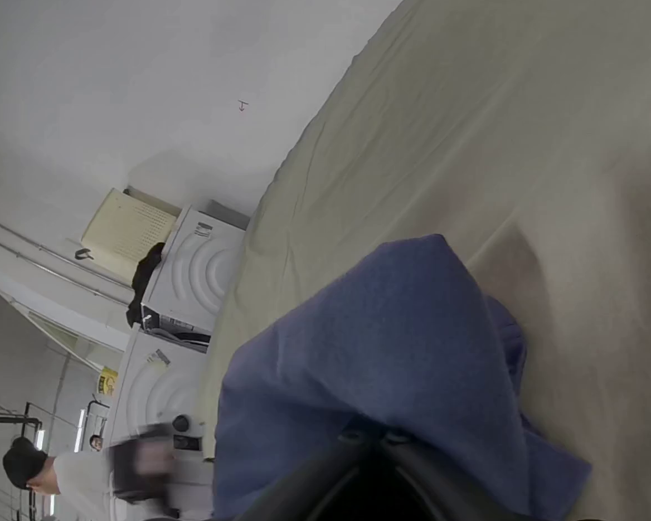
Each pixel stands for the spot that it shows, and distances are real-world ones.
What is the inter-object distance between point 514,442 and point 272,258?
0.46 meters

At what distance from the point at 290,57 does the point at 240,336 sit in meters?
0.92

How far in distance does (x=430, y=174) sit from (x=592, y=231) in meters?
0.11

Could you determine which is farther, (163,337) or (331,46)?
(163,337)

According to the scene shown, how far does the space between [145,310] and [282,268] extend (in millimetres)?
1106

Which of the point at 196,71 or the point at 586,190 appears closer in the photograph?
the point at 586,190

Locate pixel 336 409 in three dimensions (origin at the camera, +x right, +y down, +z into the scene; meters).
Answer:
(0.002, 0.046, 0.091)

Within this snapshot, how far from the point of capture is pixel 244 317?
0.56 m

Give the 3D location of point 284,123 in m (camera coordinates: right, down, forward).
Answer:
(-0.174, -0.538, 1.181)

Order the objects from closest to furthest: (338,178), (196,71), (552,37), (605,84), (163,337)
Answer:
(605,84) → (552,37) → (338,178) → (196,71) → (163,337)

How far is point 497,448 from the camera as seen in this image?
0.212ft

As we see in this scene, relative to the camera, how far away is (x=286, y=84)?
1040 mm

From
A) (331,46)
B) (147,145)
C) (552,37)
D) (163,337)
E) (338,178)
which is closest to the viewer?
(552,37)

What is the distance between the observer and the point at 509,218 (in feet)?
0.34

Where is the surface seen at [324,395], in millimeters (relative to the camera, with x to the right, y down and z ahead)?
(-1, 41, 91)

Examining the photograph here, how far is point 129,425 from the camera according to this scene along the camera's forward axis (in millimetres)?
960

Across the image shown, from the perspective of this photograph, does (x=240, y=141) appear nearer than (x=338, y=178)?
No

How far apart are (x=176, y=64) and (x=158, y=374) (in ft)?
3.89

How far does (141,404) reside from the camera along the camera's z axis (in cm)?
101.9

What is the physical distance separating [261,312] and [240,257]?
2.401 ft

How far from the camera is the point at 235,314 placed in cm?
69.2

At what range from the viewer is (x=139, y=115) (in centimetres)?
121.9

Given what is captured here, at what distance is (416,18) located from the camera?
1.246 feet
